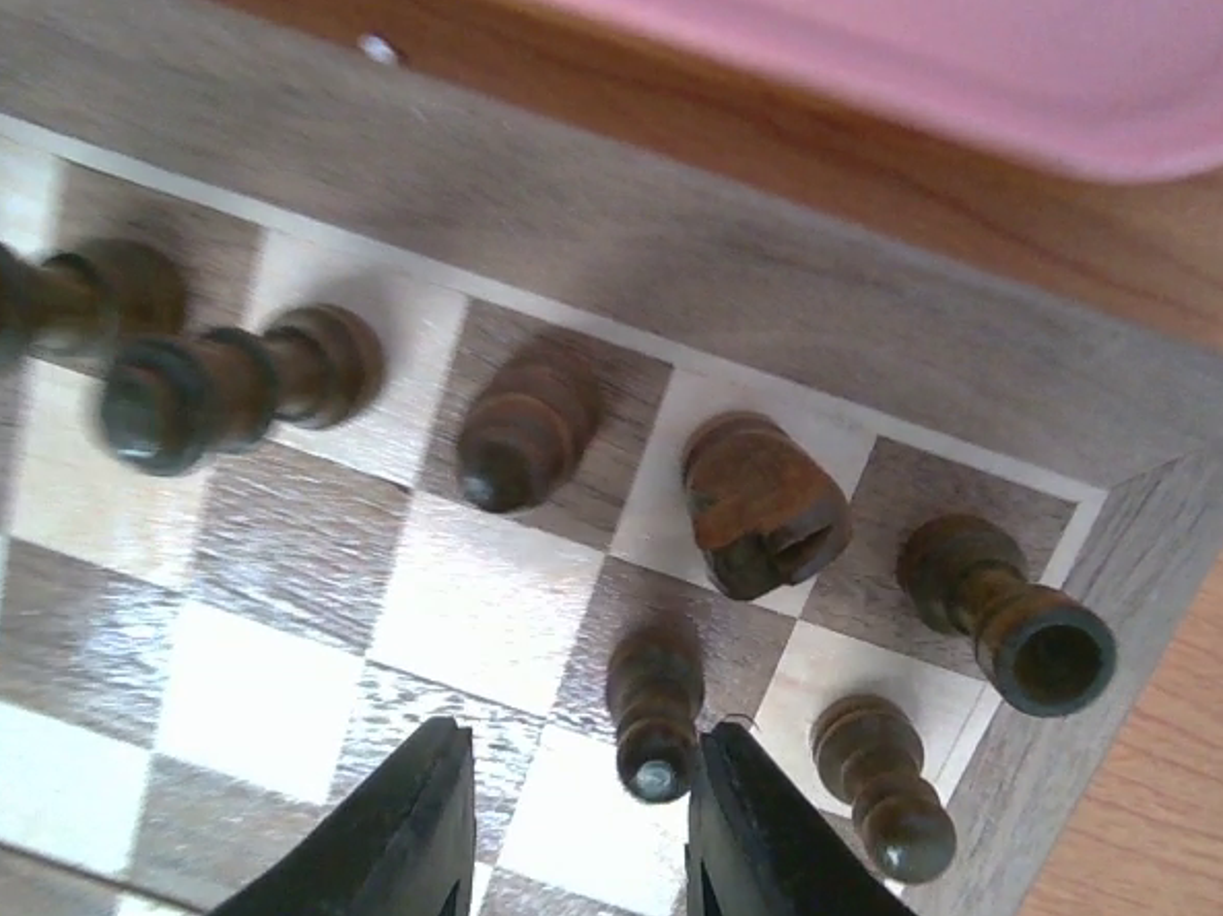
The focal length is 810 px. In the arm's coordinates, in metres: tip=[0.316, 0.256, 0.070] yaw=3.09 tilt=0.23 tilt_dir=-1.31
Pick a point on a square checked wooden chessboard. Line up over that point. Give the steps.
Square checked wooden chessboard: pixel (170, 667)
Where the gripper would land: (601, 679)
Offset right in the picture: about -0.072 m
Offset up in the picture: about -0.005 m
Picture right, in the arm's axes = (cos(yaw), sin(yaw)) = (cos(3.09), sin(3.09)) = (-0.999, 0.052)
Picture up, in the arm's axes = (-sin(yaw), cos(yaw)) = (-0.052, -0.999)
Move = offset right * picture right + offset up * picture up = -0.072 * (-0.999, 0.052) + (-0.005) * (-0.052, -0.999) = (0.072, 0.001) m
Goal = tip + move = (0.316, 0.256) + (0.072, 0.001) = (0.388, 0.257) m
Distance to move = sqrt(0.072^2 + 0.001^2) = 0.072 m
Lined up to begin with (within 0.02 m)? 0.072 >= 0.02, so no
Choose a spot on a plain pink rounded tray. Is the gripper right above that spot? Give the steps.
Plain pink rounded tray: pixel (1085, 81)
Where the gripper would land: (601, 679)
Offset right in the picture: about 0.071 m
Offset up in the picture: about 0.087 m
Picture right, in the arm's axes = (cos(yaw), sin(yaw)) = (cos(3.09), sin(3.09)) = (-0.999, 0.052)
Picture up, in the arm's axes = (-sin(yaw), cos(yaw)) = (-0.052, -0.999)
Move = offset right * picture right + offset up * picture up = 0.071 * (-0.999, 0.052) + 0.087 * (-0.052, -0.999) = (-0.075, -0.083) m
Goal = tip + move = (0.316, 0.256) + (-0.075, -0.083) = (0.241, 0.173) m
Distance to move = sqrt((-0.075)^2 + (-0.083)^2) = 0.112 m
Lined up (within 0.02 m)? 0.112 >= 0.02, so no
